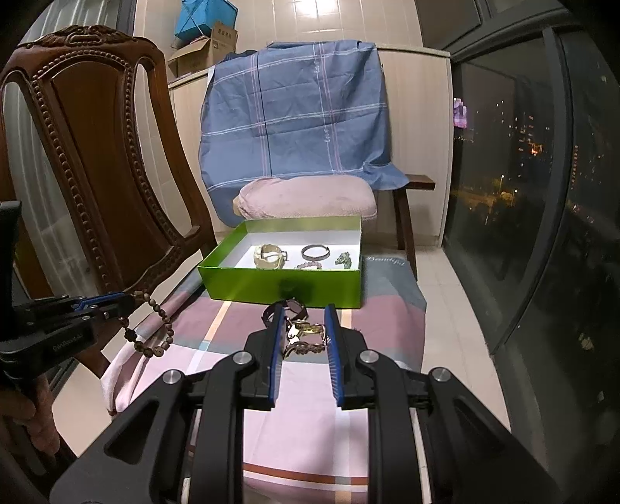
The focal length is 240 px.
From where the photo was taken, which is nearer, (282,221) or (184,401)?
(184,401)

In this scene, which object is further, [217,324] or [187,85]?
[187,85]

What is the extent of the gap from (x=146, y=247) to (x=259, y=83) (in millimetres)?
1004

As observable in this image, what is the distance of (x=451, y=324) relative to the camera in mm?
817

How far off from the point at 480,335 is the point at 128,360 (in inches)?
43.16

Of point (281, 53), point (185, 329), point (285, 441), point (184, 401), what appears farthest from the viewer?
point (281, 53)

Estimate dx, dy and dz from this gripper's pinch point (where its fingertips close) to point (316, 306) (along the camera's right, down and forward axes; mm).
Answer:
(16, 50, 252)

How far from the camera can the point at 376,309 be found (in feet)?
1.176

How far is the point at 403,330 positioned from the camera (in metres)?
0.317

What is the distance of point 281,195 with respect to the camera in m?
0.628

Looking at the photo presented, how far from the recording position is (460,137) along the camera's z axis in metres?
0.936

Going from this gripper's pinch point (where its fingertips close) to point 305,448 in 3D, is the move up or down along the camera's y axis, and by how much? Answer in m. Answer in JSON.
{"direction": "down", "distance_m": 0.169}

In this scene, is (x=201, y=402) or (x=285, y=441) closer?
(x=201, y=402)

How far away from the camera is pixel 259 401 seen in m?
0.061

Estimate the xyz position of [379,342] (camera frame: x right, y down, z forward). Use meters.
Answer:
(0.101, 0.125, 0.306)

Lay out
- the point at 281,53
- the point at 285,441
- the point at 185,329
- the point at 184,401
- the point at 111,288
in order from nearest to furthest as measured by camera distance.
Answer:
the point at 184,401
the point at 285,441
the point at 111,288
the point at 185,329
the point at 281,53

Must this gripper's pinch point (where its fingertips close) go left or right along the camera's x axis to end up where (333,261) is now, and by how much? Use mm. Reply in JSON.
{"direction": "right", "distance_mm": 55}

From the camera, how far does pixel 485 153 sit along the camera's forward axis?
28.99 inches

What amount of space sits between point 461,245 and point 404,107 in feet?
2.505

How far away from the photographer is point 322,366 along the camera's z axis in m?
0.284

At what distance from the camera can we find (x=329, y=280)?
0.352m

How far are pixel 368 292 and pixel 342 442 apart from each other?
9.90 inches

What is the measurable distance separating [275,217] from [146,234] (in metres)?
0.293

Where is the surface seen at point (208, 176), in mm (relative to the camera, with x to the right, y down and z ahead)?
(-491, -381, 1084)

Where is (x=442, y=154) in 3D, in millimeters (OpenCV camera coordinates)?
(716, -519, 1034)

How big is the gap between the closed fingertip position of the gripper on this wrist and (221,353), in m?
0.249

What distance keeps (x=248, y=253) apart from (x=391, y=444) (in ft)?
1.777
